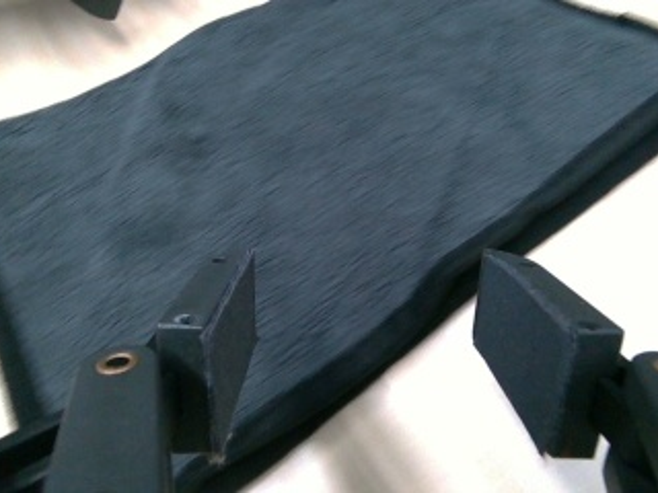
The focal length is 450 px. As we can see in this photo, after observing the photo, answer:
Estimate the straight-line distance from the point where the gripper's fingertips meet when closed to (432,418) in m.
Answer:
0.055

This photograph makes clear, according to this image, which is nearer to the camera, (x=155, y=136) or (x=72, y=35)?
(x=155, y=136)

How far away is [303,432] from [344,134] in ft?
0.414

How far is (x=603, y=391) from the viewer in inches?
2.70

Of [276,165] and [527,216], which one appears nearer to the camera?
[527,216]

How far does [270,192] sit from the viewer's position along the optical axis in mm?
186

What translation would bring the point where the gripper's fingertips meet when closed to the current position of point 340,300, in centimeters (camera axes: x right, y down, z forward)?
(-0.3, 1.3, 4.4)

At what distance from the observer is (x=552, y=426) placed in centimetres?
7.4

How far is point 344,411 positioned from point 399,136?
119 mm

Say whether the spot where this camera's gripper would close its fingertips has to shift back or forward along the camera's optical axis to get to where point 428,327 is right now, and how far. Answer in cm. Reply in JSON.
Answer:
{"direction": "forward", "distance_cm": 3.7}

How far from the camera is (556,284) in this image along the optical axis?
3.25 inches

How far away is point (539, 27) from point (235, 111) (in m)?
0.158

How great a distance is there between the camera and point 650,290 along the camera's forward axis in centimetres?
15.1

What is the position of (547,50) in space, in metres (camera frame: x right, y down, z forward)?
(0.107, -0.096, 0.219)

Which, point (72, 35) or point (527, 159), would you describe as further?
point (72, 35)

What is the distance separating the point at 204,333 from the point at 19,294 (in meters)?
0.138

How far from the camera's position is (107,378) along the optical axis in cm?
6.2

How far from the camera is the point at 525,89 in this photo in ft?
0.680

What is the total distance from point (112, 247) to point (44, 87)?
12.5cm

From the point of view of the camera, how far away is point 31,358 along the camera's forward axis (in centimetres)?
15.1

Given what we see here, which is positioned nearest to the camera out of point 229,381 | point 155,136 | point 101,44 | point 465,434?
point 229,381

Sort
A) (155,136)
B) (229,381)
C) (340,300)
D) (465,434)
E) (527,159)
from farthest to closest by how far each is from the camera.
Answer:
1. (155,136)
2. (527,159)
3. (340,300)
4. (465,434)
5. (229,381)

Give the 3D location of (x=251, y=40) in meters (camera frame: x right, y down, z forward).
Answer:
(-0.040, -0.107, 0.230)

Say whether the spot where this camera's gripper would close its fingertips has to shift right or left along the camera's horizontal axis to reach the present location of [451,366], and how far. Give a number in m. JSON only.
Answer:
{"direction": "right", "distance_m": 0.032}

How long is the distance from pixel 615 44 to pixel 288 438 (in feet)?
0.753

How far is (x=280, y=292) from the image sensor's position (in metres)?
0.160

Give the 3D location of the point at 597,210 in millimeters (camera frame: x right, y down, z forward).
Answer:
(101, -14, 170)
